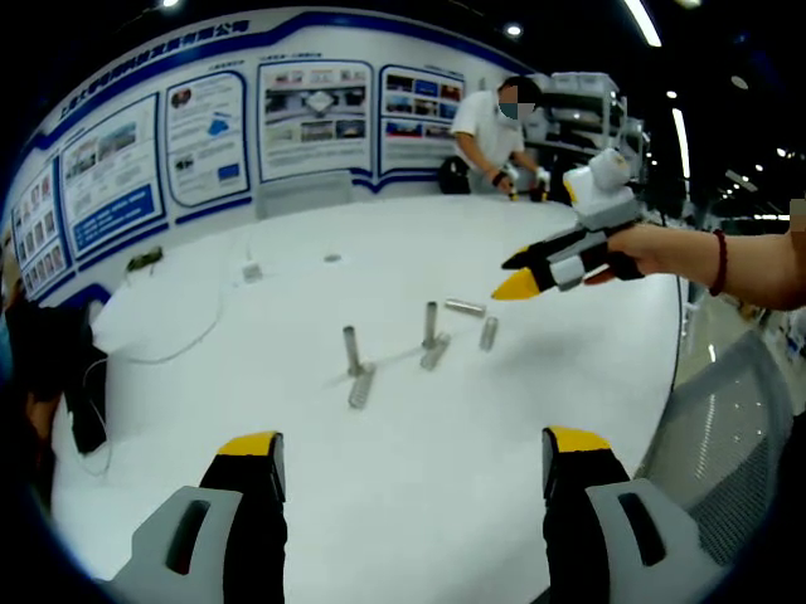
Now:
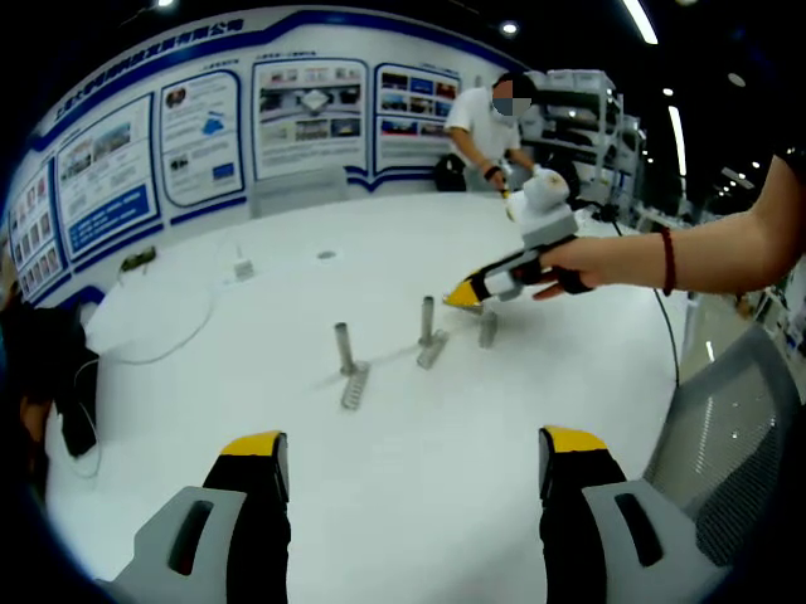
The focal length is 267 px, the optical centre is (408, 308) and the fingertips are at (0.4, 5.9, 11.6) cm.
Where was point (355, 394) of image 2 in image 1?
[362, 394]
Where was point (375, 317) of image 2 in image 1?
[381, 321]
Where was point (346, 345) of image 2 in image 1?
[354, 347]
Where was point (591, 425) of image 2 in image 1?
[593, 426]
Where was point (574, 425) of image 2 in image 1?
[578, 426]
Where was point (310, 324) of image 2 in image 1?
[317, 326]
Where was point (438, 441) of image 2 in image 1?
[441, 439]
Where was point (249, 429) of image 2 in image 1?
[250, 429]
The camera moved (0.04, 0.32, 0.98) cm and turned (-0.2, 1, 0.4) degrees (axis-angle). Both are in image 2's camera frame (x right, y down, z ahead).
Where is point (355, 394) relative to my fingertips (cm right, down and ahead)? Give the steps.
Same point in image 1: (362, 394)
Lens distortion: small
Without the rotation = (362, 394) rotated by (0.2, -1, -0.4) degrees = (358, 394)
Disparity in x = 358 − 355 = 3 px, too small to triangulate
Estimated depth ≈ 23.5 cm
Right of the camera ≈ -4.8 cm
Down from the camera ≈ 8.0 cm
Offset = (right, down, depth) − fingertips = (-4.8, 8.0, 23.5) − (0.4, 5.9, 11.6) = (-5.2, 2.1, 11.9) cm
If I closed now, would that point be between the fingertips? no
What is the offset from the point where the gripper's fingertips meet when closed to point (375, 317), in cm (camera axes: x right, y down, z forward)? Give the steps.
Same point in image 1: (381, 321)
Lens distortion: small
Without the rotation = (381, 321) rotated by (0.2, -1, -0.4) degrees = (376, 320)
Disparity in y = 320 − 317 = 3 px, too small to triangulate
Estimated depth ≈ 34.3 cm
Right of the camera = (x − centre x) × depth ÷ focal length = (375 − 408) × 34.3 ÷ 267 = -4.2 cm
Down from the camera = (y − centre y) × depth ÷ focal length = (317 − 308) × 34.3 ÷ 267 = 1.2 cm
Offset = (right, down, depth) − fingertips = (-4.2, 1.2, 34.3) − (0.4, 5.9, 11.6) = (-4.6, -4.7, 22.7) cm
If I closed now, would that point be between the fingertips? no
